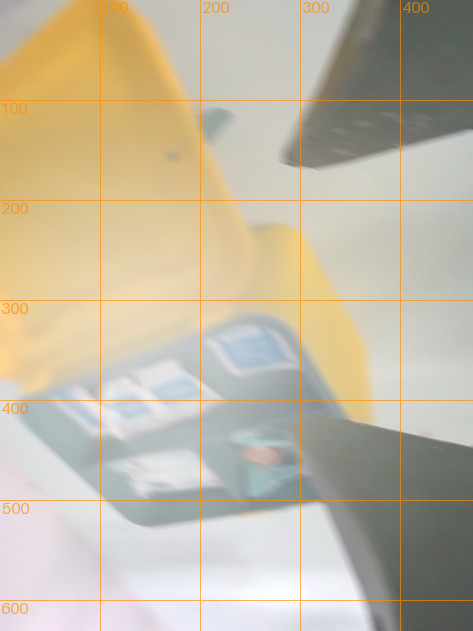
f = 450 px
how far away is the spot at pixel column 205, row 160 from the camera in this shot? The distance from the camera to the spot at pixel column 205, row 160 is 8.4 inches.
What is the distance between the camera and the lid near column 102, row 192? The lid near column 102, row 192 is at a depth of 9.9 inches.
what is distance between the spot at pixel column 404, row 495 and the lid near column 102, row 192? The segment joining the spot at pixel column 404, row 495 and the lid near column 102, row 192 has a length of 8.6 inches.
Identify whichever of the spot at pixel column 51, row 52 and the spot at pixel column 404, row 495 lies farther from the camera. Between the spot at pixel column 51, row 52 and the spot at pixel column 404, row 495, the more distant from the lens is the spot at pixel column 51, row 52.
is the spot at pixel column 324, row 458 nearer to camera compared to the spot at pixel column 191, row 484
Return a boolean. True
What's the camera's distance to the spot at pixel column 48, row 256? The spot at pixel column 48, row 256 is at a depth of 11.1 inches.
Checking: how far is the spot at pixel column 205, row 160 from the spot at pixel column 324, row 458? A string stretched from the spot at pixel column 205, row 160 to the spot at pixel column 324, row 458 would measure 6.0 inches.
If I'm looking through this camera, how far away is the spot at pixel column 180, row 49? From the look of it, the spot at pixel column 180, row 49 is 10.7 inches from the camera.
